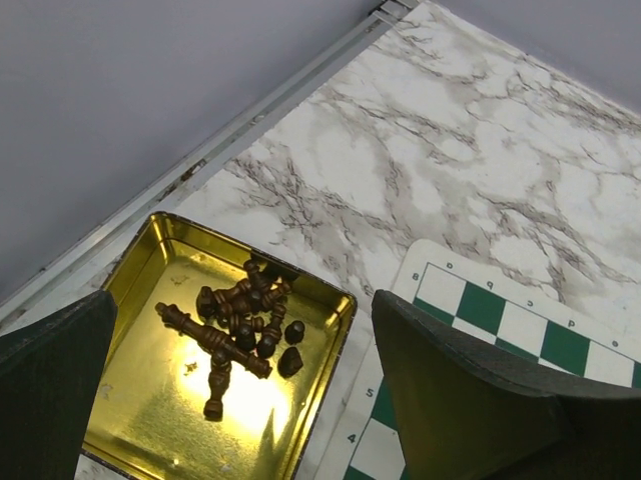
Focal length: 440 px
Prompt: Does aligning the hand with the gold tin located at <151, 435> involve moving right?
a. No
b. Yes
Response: a

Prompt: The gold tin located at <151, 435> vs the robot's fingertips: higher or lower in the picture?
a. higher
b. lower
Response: b

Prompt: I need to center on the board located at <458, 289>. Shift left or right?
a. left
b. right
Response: b

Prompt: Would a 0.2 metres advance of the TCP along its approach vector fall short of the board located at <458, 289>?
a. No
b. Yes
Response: a

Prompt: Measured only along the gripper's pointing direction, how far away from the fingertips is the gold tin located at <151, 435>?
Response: 1.4 centimetres

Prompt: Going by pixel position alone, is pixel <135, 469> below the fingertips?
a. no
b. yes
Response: b

